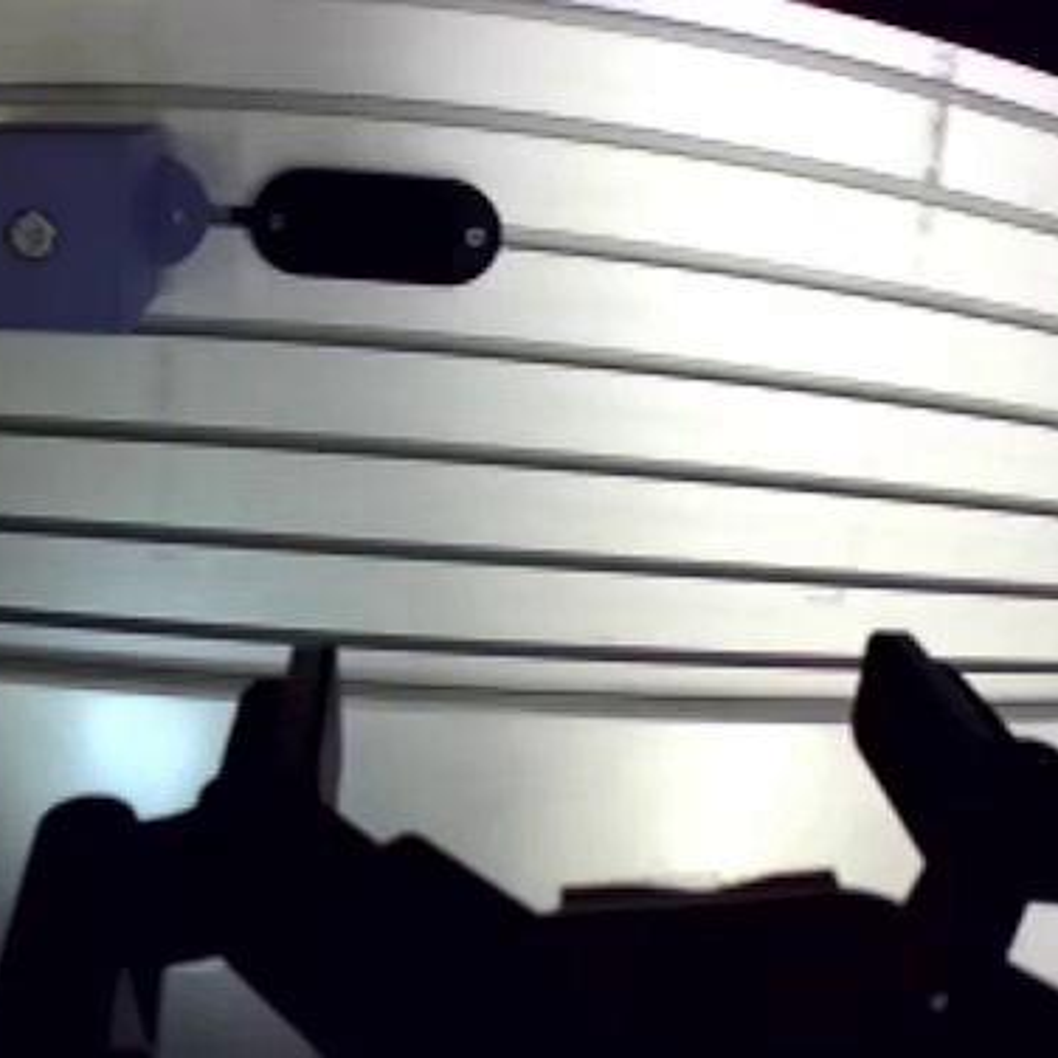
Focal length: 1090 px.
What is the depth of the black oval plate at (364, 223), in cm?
45.6
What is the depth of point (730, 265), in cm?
46.2
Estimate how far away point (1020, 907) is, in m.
0.095
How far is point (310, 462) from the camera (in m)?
0.487
